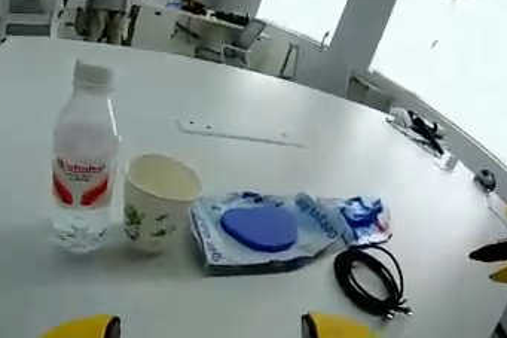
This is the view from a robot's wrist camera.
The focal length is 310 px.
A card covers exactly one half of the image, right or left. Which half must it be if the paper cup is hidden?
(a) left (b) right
a
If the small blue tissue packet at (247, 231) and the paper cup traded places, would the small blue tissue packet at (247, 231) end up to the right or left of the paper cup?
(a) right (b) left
b
